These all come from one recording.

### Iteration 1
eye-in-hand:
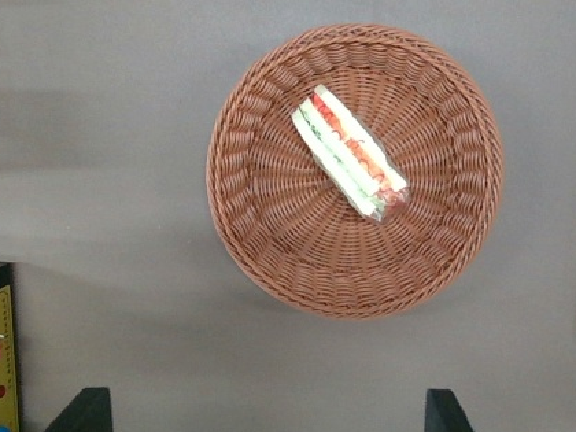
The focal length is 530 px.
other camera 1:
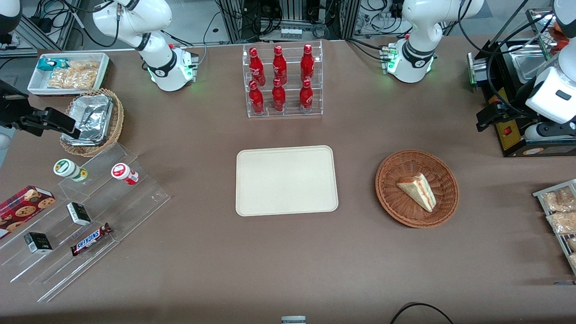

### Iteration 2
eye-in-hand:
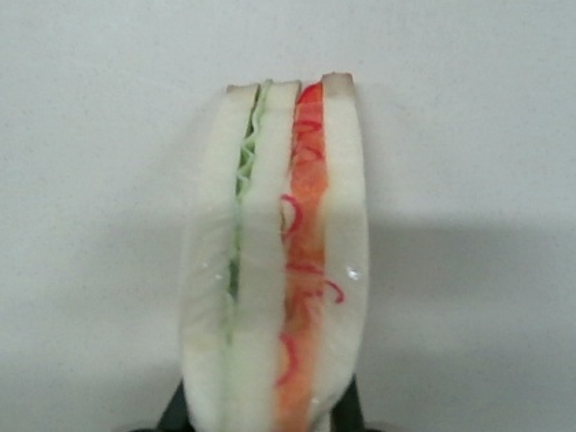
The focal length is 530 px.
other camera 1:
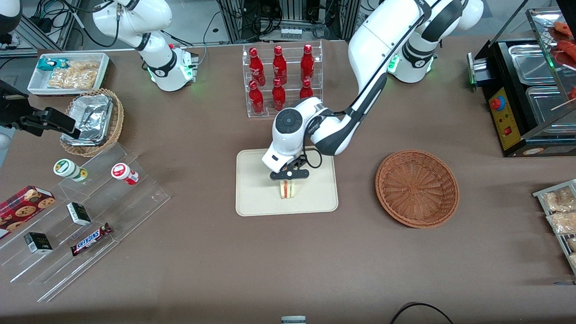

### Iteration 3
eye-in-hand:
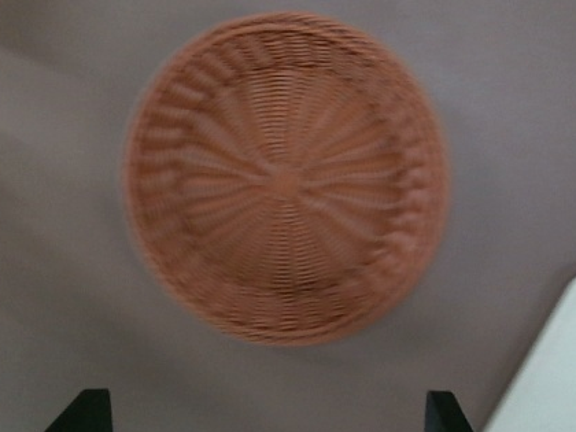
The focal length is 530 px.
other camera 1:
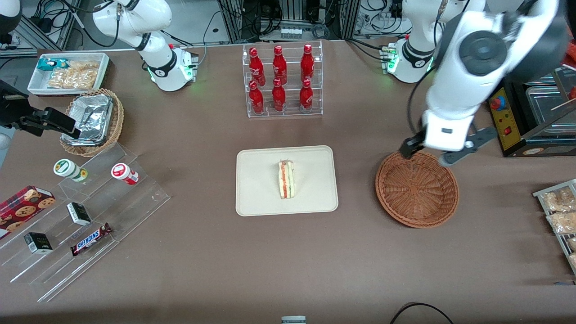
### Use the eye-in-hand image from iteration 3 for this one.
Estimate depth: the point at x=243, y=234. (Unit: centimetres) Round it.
52cm

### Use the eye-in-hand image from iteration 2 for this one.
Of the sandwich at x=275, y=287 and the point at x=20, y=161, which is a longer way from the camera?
the point at x=20, y=161

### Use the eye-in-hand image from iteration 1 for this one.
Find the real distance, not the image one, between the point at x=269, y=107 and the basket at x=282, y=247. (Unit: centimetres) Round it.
15cm

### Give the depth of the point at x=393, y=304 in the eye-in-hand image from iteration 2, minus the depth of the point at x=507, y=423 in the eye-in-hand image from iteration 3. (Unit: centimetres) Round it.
-29cm

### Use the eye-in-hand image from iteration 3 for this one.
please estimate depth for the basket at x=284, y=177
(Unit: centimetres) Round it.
51cm

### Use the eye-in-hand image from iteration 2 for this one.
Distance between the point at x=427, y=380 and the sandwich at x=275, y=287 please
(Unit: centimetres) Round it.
11cm

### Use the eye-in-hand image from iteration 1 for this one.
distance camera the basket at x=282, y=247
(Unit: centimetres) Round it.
58cm

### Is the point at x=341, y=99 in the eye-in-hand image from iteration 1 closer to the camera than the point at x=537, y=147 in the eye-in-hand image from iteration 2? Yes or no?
no

